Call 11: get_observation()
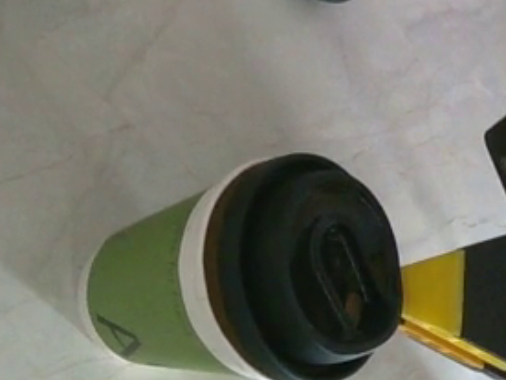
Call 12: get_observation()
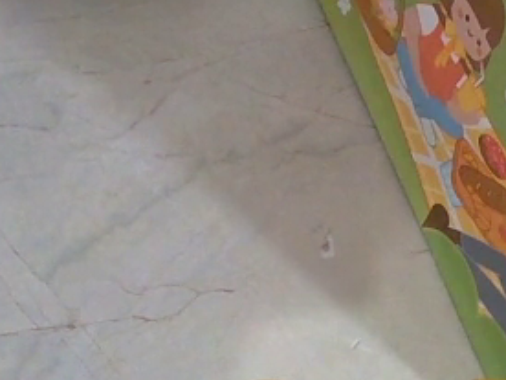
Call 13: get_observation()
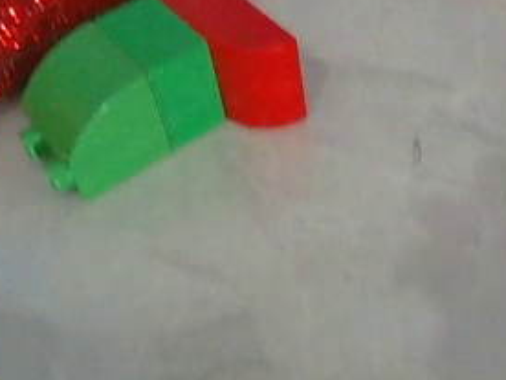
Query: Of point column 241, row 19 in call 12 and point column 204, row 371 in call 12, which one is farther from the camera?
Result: That would be point column 241, row 19 in call 12.
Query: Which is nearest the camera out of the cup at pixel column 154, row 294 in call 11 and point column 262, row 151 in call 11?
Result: It's the cup at pixel column 154, row 294 in call 11.
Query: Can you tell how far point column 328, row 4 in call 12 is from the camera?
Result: Approximately 28.1 cm.
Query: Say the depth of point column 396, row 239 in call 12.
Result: The camera is 26.8 cm from point column 396, row 239 in call 12.
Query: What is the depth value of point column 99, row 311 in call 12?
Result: Roughly 24.5 cm from the viewpoint.
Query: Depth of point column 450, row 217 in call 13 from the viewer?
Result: Looks like 19.2 cm.
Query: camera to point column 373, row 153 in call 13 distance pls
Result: It's about 21.1 cm away.
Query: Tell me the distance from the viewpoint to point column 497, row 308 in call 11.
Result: 28.0 cm.
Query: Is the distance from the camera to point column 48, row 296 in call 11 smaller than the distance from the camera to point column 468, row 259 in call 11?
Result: No
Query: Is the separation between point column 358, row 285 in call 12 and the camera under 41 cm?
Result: Yes
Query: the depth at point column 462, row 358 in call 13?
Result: 16.6 cm, roughly.
